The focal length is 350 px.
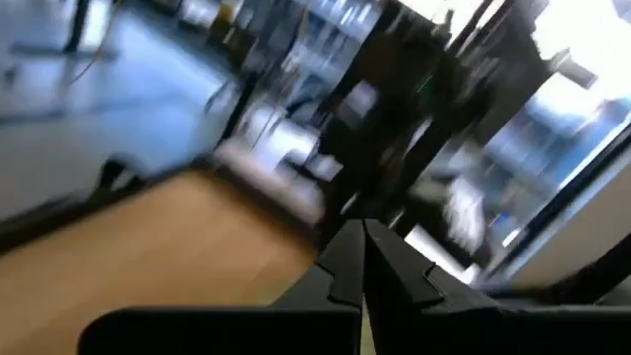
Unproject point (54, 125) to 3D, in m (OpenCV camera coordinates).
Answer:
(-1.459, -0.291, 2.007)

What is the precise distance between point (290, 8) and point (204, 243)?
2973 mm

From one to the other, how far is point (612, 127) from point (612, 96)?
249 millimetres

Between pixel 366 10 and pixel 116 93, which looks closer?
pixel 116 93

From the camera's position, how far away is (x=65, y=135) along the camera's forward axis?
6.515 ft

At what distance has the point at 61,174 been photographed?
5.718 feet

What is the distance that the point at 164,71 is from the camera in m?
3.345

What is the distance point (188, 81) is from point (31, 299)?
3300mm

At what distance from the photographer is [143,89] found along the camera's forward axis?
2854 mm

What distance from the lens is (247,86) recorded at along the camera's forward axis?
7.098ft

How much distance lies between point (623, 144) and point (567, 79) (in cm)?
65.6

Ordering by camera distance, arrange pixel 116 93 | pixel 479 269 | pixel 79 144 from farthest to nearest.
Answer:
pixel 116 93
pixel 79 144
pixel 479 269

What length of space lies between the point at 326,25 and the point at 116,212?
2.925 meters

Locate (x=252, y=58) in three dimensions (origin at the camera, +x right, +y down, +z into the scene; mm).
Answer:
(-358, -677, 2006)

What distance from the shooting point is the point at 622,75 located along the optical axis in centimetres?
257.2

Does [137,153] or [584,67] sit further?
[584,67]

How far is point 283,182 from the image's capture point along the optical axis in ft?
2.932

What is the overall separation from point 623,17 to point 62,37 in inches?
171.54

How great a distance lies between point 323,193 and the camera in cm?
36.2

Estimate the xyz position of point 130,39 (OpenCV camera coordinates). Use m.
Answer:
(-1.847, -1.378, 3.563)

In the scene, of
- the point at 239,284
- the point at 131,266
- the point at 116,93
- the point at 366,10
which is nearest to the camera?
the point at 131,266

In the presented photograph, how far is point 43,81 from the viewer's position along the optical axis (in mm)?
2286

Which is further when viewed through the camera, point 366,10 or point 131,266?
point 366,10
